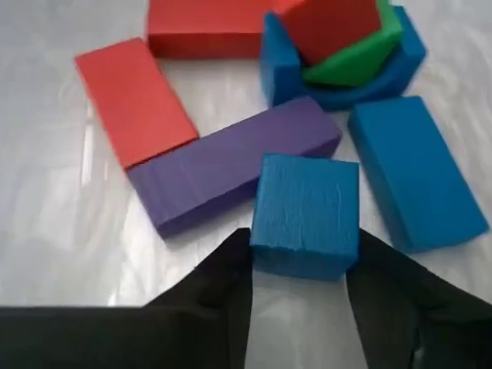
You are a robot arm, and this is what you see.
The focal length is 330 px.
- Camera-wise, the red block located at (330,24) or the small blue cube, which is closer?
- The small blue cube.
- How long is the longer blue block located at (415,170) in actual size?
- 5.9cm.
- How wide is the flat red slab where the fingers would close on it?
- 2.9cm.
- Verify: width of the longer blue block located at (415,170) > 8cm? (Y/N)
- N.
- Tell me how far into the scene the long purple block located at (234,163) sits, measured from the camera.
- 11.5cm.
